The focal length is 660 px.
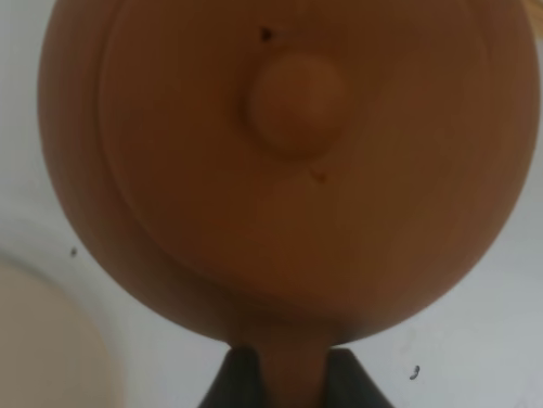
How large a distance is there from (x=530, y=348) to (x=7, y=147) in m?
0.20

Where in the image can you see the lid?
(296,104)

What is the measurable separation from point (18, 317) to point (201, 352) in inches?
2.42

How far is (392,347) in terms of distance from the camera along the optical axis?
24.6 centimetres

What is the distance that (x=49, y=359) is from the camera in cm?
22.2

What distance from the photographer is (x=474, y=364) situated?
9.73 inches

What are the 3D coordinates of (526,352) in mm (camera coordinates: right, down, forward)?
(94, 55, 247)

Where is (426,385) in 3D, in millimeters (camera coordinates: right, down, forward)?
(58, 68, 249)

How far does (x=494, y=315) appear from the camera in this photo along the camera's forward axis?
0.801ft

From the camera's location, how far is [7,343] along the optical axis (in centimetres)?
22.2

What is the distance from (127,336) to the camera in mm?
223

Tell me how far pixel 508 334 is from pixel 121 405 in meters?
0.14

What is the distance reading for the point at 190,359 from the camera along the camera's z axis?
22.5 cm

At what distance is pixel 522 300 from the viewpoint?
0.799ft

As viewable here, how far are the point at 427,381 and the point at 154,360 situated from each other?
10.2 centimetres
